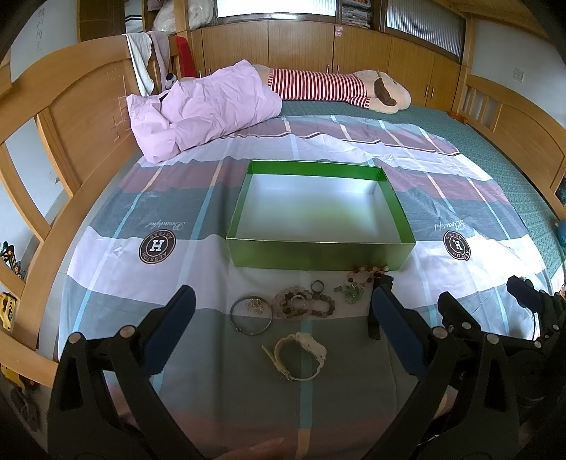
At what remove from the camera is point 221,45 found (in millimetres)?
896

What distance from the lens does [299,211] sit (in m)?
0.42

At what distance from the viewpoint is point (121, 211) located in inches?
16.86

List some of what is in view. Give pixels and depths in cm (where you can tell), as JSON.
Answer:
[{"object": "green box", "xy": [318, 253], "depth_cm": 29.8}, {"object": "striped plush toy", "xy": [335, 87], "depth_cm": 93.6}, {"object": "metal bangle", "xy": [250, 316]}, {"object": "pink quilt", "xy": [202, 106], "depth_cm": 59.5}, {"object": "cream watch", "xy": [300, 355], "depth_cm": 24.5}, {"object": "small ring", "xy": [317, 285]}]

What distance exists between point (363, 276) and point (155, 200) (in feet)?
1.54

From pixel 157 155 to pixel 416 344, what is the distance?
2.258 feet

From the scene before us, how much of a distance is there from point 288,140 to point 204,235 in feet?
1.36

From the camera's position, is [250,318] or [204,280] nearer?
[250,318]

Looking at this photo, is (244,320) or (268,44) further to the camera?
(268,44)

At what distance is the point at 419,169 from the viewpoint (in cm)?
55.1

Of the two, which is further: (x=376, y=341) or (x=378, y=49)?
(x=378, y=49)

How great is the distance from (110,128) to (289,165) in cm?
55.4

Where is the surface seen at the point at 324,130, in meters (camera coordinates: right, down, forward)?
(0.144, -0.324, 0.692)

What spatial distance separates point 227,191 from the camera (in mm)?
468

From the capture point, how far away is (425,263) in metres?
0.33

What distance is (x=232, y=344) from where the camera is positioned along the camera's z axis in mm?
254

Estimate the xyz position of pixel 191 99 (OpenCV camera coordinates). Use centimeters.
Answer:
(-30.4, -41.7, 59.3)

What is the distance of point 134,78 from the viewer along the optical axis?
49.9 cm
